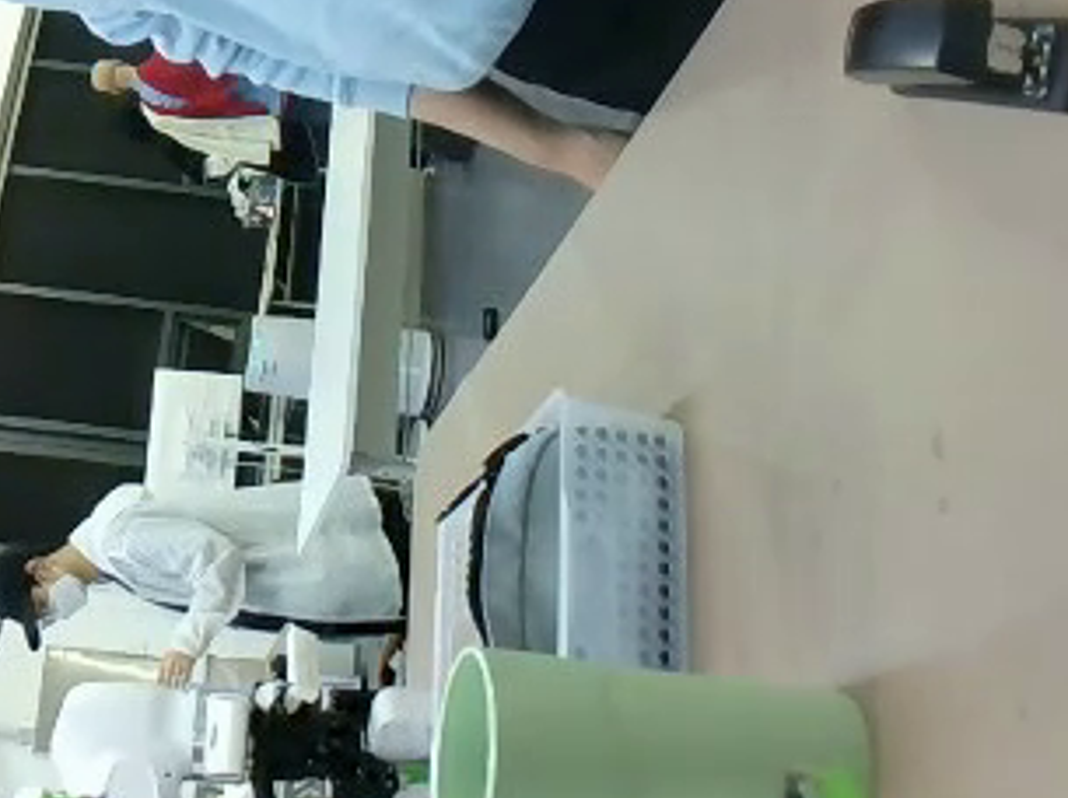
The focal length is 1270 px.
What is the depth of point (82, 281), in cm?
606.1
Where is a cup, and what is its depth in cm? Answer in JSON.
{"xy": [639, 764], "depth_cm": 43.1}
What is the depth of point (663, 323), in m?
0.730
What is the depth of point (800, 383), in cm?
55.6
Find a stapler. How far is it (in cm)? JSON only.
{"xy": [964, 54], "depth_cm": 36.0}
